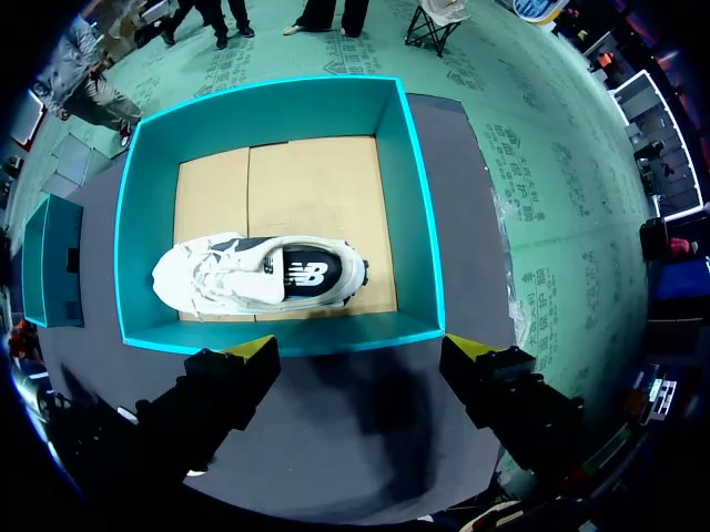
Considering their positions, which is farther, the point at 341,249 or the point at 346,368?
the point at 346,368

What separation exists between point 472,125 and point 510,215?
674 millimetres

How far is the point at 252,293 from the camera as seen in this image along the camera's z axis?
22.7 cm

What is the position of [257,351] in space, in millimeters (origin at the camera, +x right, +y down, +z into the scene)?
(-42, 40, 85)

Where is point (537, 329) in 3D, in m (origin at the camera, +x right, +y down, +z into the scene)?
(1.227, 0.516, 1.225)

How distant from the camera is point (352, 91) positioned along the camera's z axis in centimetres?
24.6

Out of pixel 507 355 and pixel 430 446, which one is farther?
pixel 430 446

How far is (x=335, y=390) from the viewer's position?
1.043 feet

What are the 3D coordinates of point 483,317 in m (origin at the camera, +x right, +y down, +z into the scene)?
(0.217, 0.110, 0.364)

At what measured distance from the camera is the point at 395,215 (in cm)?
30.9

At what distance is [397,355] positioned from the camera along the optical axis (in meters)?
0.337

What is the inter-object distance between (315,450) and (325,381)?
150mm

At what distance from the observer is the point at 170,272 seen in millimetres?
220

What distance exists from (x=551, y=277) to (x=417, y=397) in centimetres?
161.2

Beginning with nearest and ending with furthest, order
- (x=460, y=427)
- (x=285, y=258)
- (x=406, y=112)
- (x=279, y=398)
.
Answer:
(x=406, y=112) < (x=285, y=258) < (x=279, y=398) < (x=460, y=427)

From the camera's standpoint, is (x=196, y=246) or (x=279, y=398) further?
(x=279, y=398)

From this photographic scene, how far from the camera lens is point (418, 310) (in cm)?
25.7

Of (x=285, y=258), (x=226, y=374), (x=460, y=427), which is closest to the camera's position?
(x=226, y=374)

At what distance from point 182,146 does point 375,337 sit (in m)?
0.393

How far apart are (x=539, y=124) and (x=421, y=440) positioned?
252.1cm

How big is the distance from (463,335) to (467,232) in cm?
17.7

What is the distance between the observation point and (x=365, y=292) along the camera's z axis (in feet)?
1.102

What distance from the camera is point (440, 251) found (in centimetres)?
36.3
